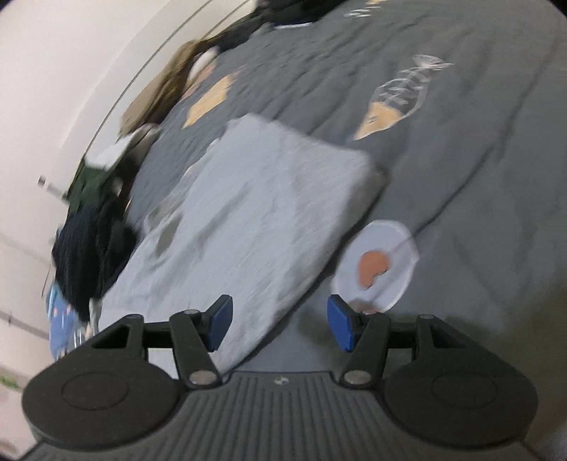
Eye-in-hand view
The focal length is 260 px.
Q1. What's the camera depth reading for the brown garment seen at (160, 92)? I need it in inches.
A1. 42.8 inches.

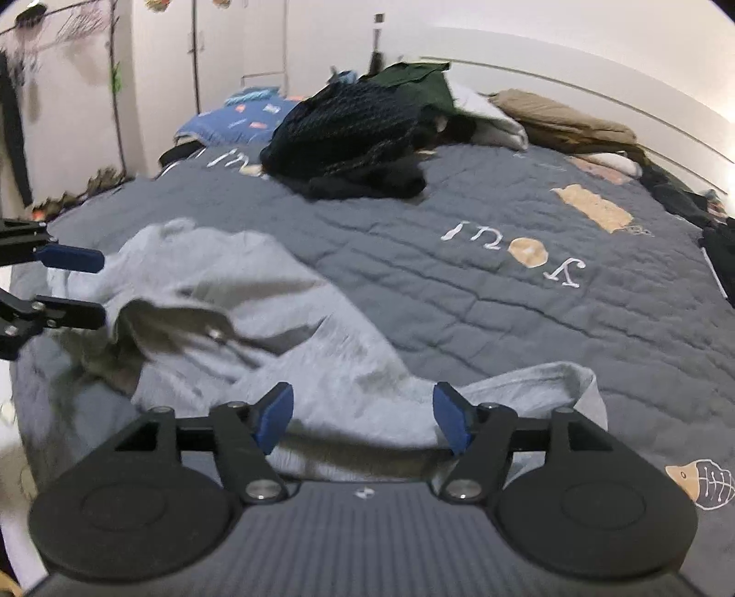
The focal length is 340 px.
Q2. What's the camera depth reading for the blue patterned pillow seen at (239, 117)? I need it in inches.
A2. 36.6 inches.

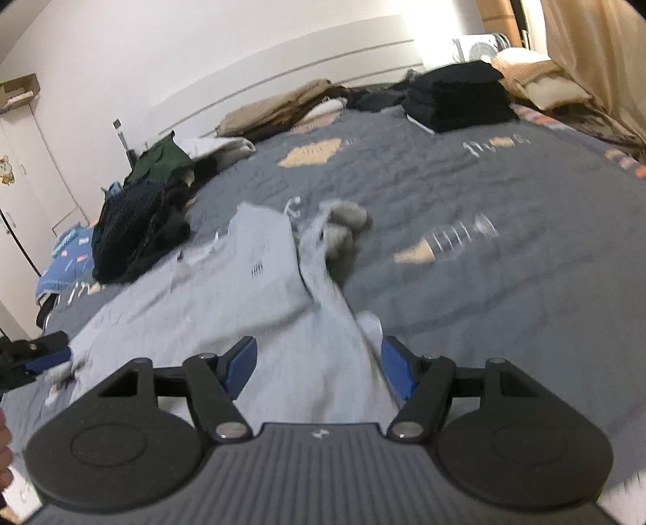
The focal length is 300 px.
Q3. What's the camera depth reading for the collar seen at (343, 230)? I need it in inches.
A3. 14.8 inches.

